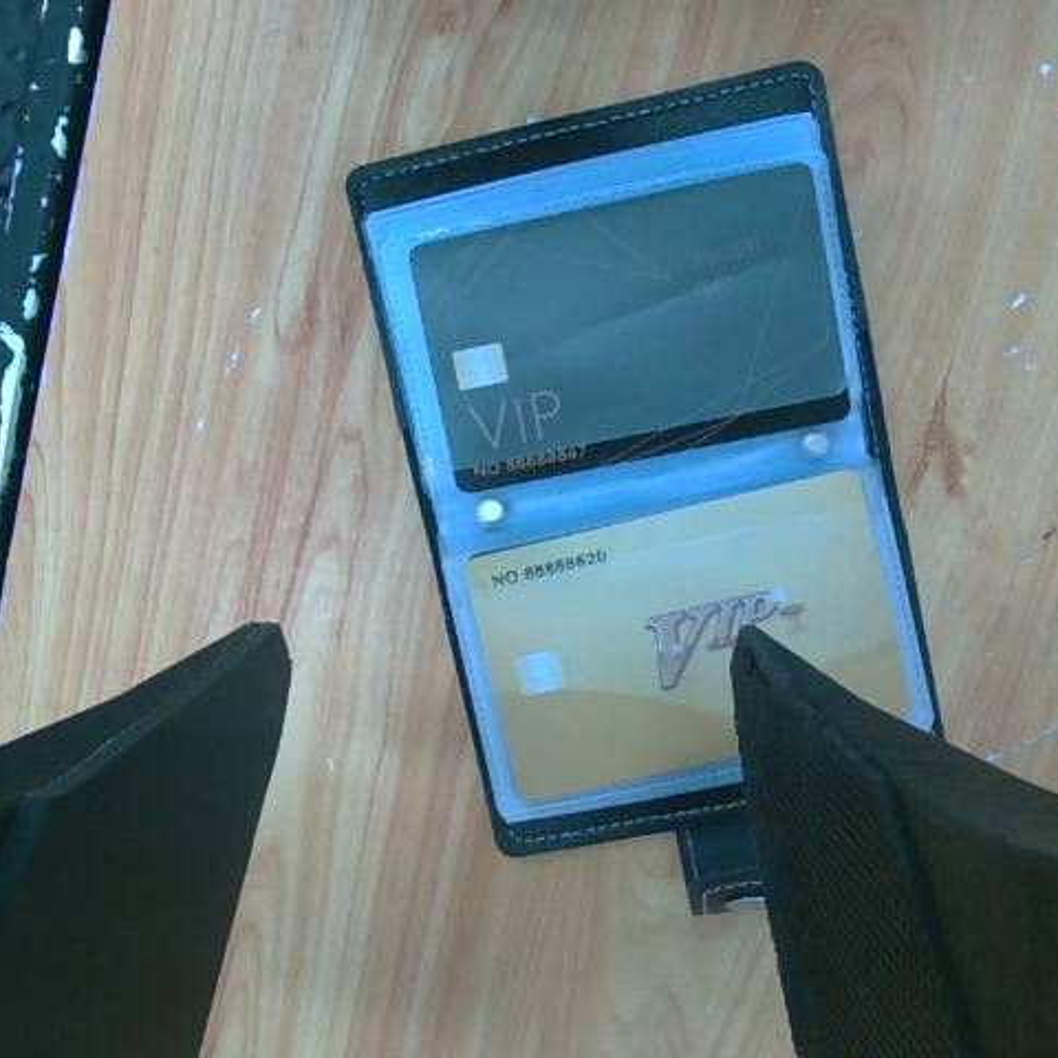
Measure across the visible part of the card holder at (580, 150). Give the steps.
Real span ≈ 17.6 cm
Edge pixels: (580, 113), (752, 899)
Span in pixels = sqrt((752 - 580)^2 + (899 - 113)^2) = 805 px
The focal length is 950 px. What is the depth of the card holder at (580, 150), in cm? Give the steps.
Depth = focal length * real span / span in pixels = 950 * 17.6 / 805 = 20.8 cm
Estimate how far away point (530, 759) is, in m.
0.203
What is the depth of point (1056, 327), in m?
0.204
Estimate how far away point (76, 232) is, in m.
0.214
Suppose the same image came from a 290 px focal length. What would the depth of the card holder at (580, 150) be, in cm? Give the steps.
Depth = focal length * real span / span in pixels = 290 * 17.6 / 805 = 6.3 cm
